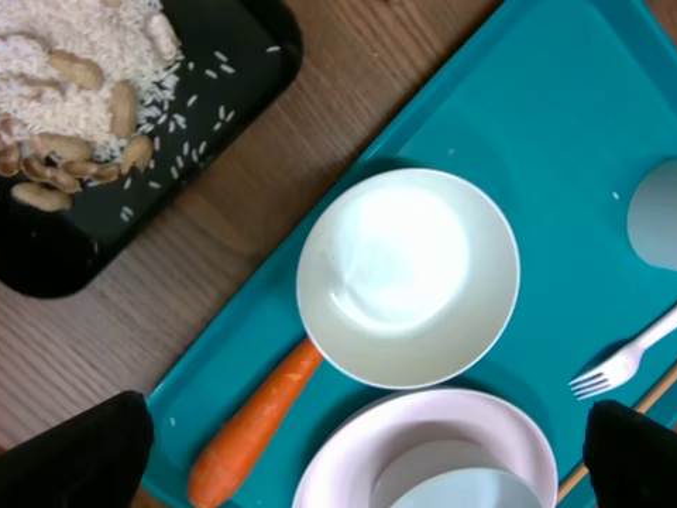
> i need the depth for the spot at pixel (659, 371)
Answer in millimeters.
Around 322 millimeters.
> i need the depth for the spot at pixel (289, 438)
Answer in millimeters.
Around 304 millimeters.
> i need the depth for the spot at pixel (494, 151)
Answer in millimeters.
Around 274 millimeters.
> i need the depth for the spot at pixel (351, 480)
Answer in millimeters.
Around 313 millimeters.
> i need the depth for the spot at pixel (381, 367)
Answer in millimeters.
Around 255 millimeters.
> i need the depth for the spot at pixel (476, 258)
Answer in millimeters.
Around 270 millimeters.
